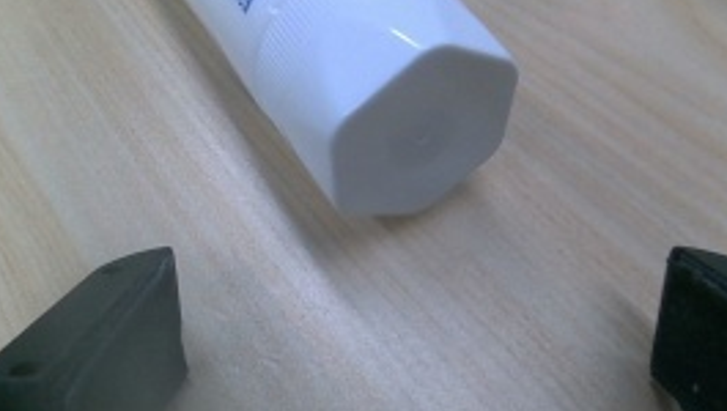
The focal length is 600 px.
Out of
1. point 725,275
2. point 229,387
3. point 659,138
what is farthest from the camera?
point 659,138

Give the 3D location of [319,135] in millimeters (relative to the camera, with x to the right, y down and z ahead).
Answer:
(-7, -11, 93)

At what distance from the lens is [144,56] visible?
5.59 inches

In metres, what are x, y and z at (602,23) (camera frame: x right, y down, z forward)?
(0.057, -0.044, 0.146)

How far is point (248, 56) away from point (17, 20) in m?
0.080

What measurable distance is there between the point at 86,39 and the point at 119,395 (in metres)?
0.105

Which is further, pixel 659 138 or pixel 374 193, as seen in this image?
pixel 659 138

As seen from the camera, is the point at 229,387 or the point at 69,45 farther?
the point at 69,45

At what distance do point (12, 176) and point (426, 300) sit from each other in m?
0.089

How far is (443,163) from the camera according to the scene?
0.107 metres

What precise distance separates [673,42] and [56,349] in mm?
143

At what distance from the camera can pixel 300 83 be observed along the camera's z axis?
0.095 m

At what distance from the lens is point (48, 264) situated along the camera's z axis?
0.369 feet

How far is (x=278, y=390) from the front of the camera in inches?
3.90

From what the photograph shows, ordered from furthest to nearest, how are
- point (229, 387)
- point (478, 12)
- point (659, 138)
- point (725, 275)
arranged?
point (478, 12) → point (659, 138) → point (229, 387) → point (725, 275)

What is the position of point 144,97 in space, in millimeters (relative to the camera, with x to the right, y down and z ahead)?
(-49, -24, 135)

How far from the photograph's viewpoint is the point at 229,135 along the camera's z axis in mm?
129

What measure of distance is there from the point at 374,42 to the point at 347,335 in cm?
5.0

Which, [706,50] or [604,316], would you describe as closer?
[604,316]

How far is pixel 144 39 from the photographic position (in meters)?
0.145

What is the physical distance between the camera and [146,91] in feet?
0.445

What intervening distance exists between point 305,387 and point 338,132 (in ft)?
0.142

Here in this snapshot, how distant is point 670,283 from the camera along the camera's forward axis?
8.5 cm
